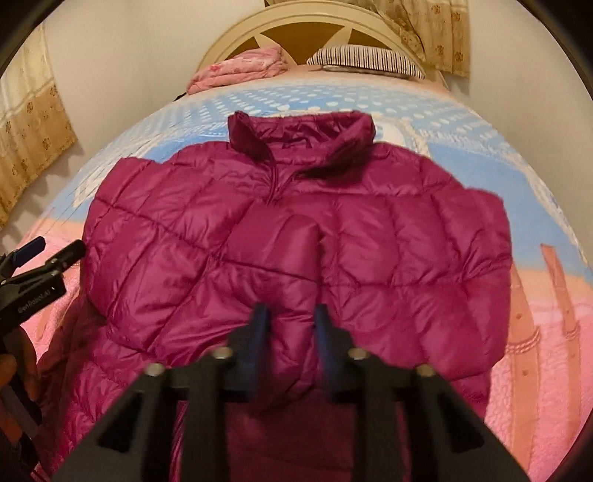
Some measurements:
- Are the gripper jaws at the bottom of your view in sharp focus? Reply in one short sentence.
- No, the gripper jaws at the bottom look blurry.
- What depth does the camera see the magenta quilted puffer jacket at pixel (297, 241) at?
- About 136 millimetres
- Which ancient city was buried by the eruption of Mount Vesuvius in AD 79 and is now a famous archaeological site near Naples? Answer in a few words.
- Pompeii, in Italy
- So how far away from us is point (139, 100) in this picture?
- About 1366 millimetres
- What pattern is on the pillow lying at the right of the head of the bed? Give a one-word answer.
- Striped
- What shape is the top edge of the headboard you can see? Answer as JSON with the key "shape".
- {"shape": "arched"}
